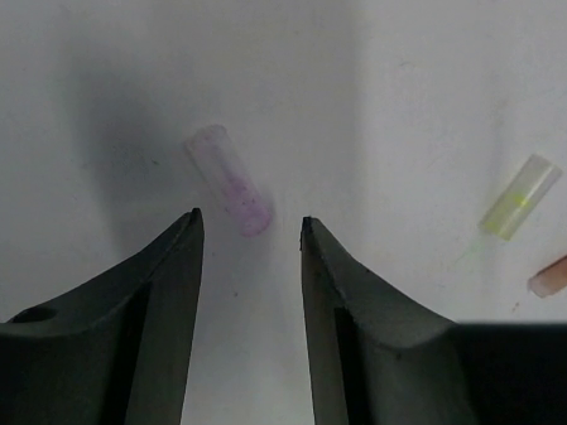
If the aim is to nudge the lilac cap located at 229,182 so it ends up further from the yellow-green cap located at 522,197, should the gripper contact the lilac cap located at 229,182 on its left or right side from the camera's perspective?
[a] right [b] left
a
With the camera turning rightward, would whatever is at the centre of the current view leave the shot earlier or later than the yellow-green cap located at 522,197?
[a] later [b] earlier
b
